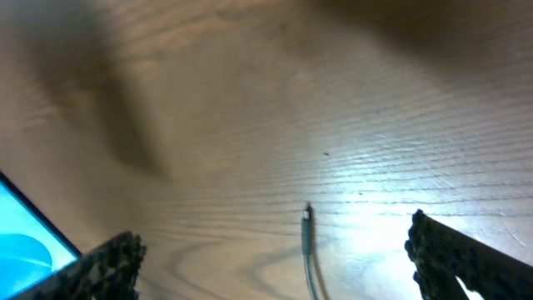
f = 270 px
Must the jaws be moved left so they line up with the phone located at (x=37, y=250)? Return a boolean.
True

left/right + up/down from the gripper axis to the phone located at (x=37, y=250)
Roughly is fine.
Left by 16 cm, down by 7 cm.

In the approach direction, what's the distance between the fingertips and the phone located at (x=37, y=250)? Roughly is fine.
About 7 cm.

